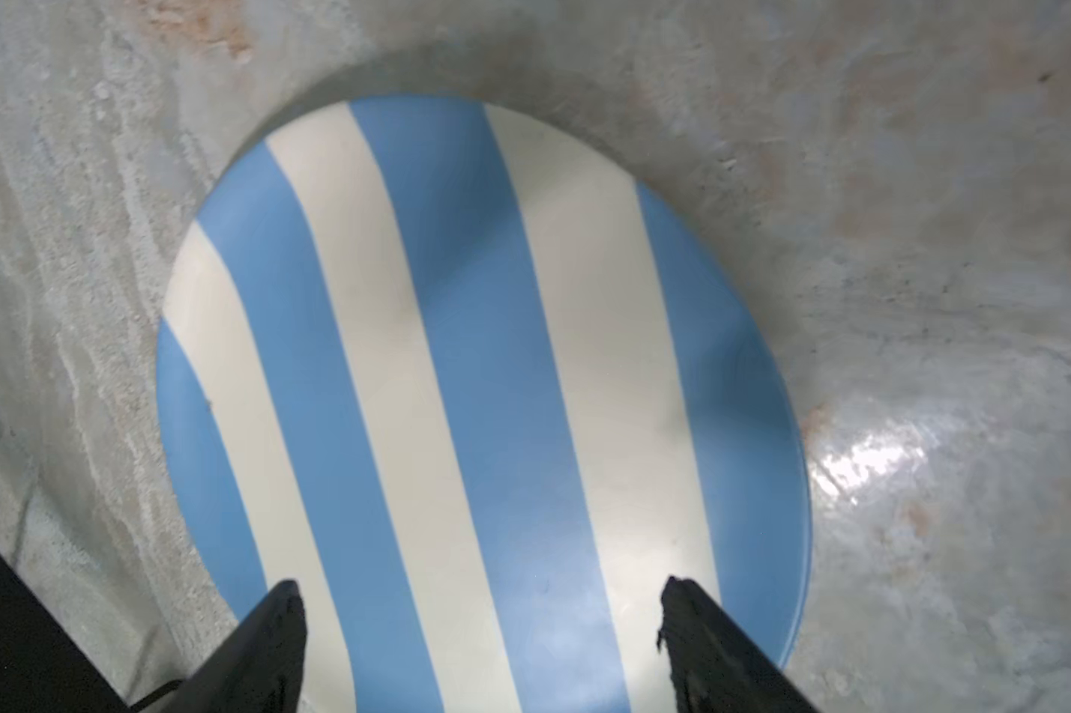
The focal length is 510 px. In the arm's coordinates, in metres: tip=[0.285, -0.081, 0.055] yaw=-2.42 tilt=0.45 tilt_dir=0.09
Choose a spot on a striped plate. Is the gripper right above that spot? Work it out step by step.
Striped plate: pixel (477, 425)
Where the gripper would land: (543, 479)
Error right in the image ≈ -0.019 m
Error up in the image ≈ 0.012 m
Image right, in the arm's axes = (cos(yaw), sin(yaw)) = (cos(-2.42), sin(-2.42)) = (-0.751, -0.661)
Image up, in the arm's axes = (-sin(yaw), cos(yaw)) = (0.661, -0.751)
Move = error right × image right + error up × image up = -0.019 × (-0.751, -0.661) + 0.012 × (0.661, -0.751) = (0.022, 0.004) m
Target = tip + move = (0.285, -0.081) + (0.022, 0.004) = (0.307, -0.077) m
Length of the move = √(0.022² + 0.004²) = 0.022 m
Lined up (within 0.02 m)? 0.022 ≥ 0.02, so no
